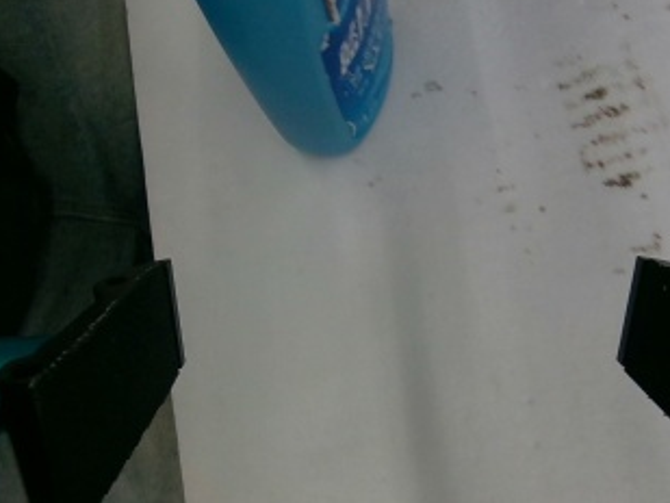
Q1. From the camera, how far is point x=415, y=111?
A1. 24.1 cm

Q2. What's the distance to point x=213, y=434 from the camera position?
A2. 23.3 cm

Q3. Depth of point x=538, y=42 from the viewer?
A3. 23.6 cm

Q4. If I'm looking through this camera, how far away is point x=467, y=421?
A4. 21.5 cm

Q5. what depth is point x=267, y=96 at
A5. 18.7 cm

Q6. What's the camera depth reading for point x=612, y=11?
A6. 23.2 cm

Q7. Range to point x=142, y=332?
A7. 8.7 cm

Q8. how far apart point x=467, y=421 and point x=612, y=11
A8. 21.6 cm

